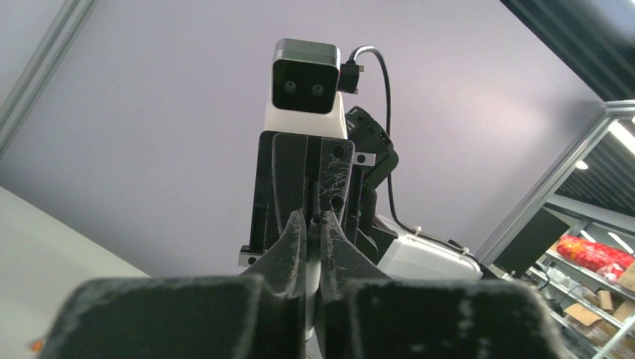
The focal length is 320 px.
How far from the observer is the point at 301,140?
0.198 m

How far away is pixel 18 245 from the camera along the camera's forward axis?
0.545 metres

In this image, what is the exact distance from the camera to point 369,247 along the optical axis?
30.4cm

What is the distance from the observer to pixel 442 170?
2.442 ft

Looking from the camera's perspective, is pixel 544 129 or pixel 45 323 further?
pixel 544 129

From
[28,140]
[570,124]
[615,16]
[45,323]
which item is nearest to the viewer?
[45,323]

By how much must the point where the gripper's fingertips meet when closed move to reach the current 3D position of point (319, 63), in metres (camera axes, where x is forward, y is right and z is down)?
(0.045, 0.002, -0.089)

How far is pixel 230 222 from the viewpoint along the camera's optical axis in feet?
2.441

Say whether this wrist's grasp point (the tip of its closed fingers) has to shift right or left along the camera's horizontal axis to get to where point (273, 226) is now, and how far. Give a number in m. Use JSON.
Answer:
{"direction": "left", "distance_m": 0.027}

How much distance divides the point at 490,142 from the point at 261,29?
22.28 inches

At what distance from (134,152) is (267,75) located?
336 millimetres

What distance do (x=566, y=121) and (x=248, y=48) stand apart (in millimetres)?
727

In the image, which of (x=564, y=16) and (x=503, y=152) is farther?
(x=564, y=16)

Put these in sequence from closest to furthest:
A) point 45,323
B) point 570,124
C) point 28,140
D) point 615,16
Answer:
point 45,323 < point 28,140 < point 570,124 < point 615,16

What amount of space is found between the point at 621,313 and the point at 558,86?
11.514 ft

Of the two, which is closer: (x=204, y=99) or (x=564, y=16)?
(x=204, y=99)

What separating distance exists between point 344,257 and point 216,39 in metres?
0.694

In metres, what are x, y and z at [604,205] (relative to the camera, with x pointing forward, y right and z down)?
(3.704, 3.320, 0.284)

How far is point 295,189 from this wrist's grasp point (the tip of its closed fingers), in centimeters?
4.2

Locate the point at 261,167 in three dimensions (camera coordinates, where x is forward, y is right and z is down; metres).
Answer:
(0.209, -0.037, -0.008)

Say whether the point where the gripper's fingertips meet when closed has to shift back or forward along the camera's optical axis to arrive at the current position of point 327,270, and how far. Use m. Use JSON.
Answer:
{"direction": "back", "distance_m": 0.067}

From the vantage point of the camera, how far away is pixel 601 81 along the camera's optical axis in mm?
2004

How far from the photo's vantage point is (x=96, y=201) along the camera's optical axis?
0.707m

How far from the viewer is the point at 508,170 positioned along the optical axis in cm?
75.1

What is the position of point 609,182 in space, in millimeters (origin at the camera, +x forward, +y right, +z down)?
(3257, 2964, 20)

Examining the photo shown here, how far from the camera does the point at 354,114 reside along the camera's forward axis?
0.951 ft

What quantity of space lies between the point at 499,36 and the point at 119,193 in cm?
89.1
